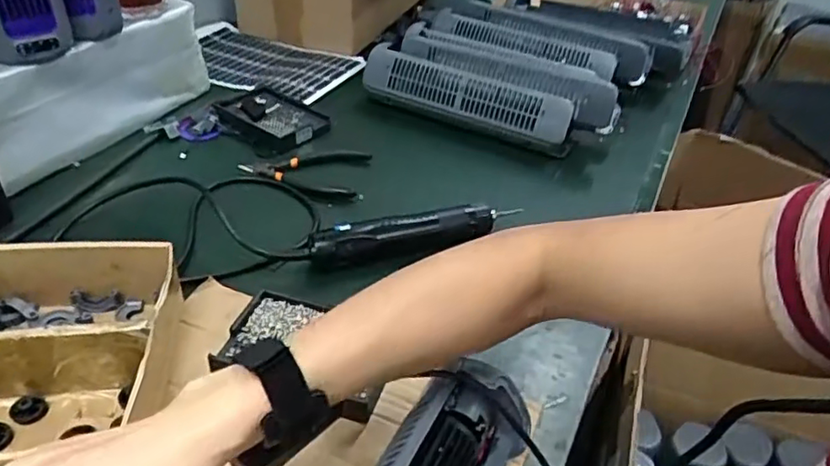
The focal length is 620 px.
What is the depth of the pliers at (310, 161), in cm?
77.4
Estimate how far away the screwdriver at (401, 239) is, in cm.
65.3
